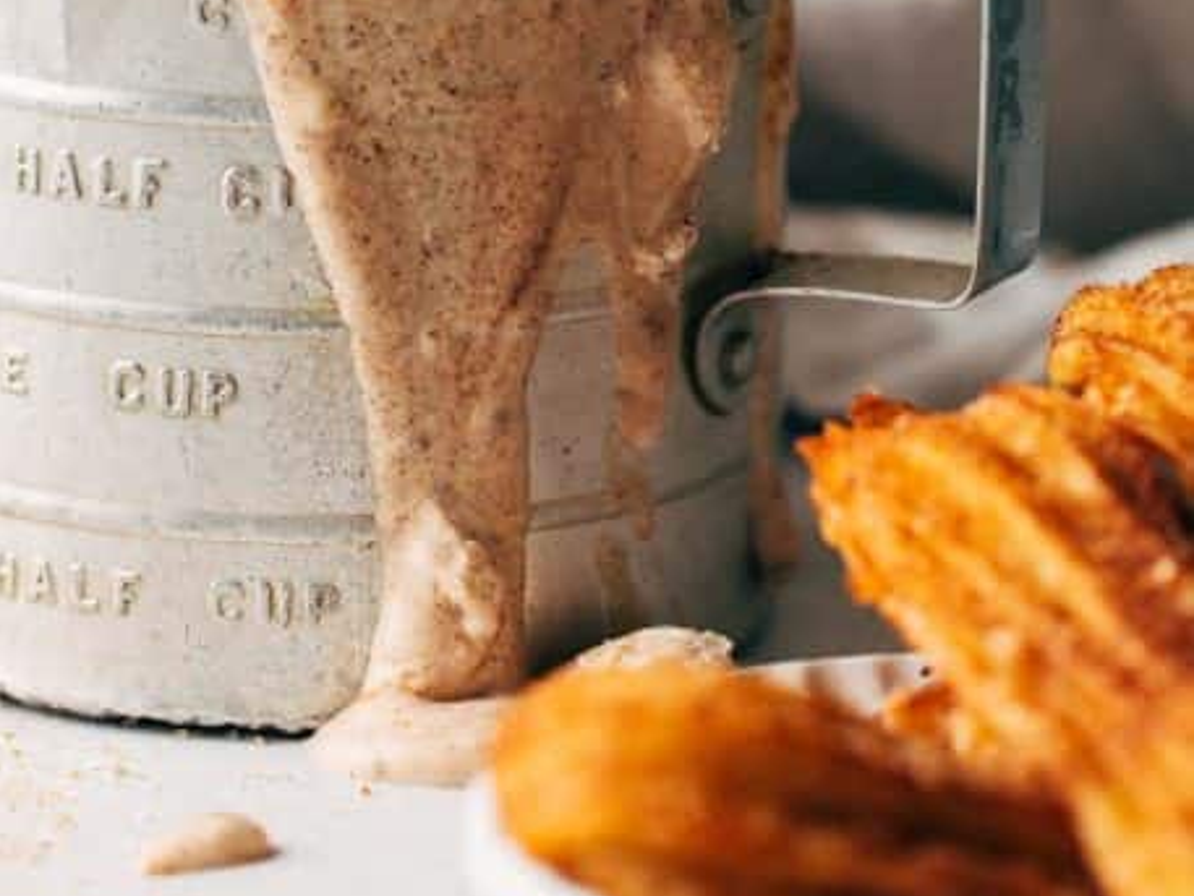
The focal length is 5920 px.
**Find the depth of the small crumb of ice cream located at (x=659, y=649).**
58 cm

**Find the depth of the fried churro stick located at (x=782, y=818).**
48 cm

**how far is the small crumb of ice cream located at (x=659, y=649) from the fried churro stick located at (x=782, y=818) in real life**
10 cm

